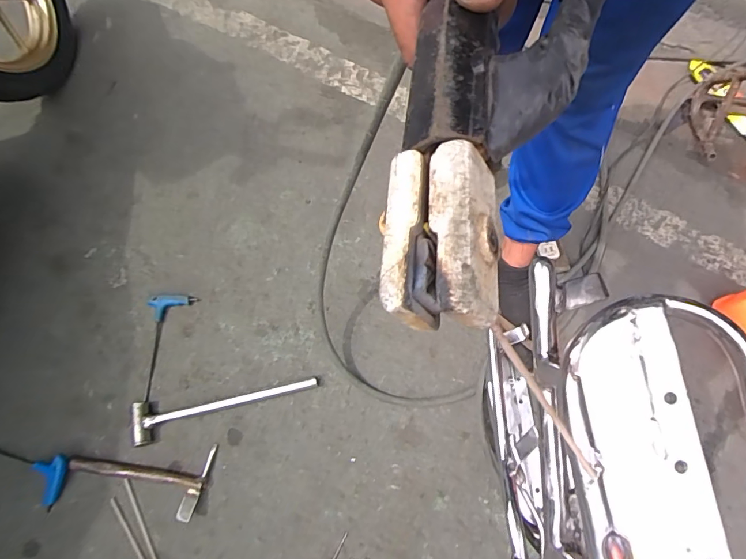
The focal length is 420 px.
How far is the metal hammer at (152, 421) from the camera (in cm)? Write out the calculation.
Edge pixels: (131, 417), (319, 386)
True span across the view ~ 34.2 cm
Span in the image = sqrt((319 - 131)**2 + (417 - 386)**2) = 191 px
Depth = focal length * true span / span in the image = 420 * 34.2 / 191 = 75.2 cm
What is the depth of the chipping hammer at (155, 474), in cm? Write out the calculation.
Edge pixels: (68, 466), (217, 454)
True span across the view ~ 25.2 cm
Span in the image = sqrt((217 - 68)**2 + (466 - 454)**2) = 149 px
Depth = focal length * true span / span in the image = 420 * 25.2 / 149 = 71.0 cm
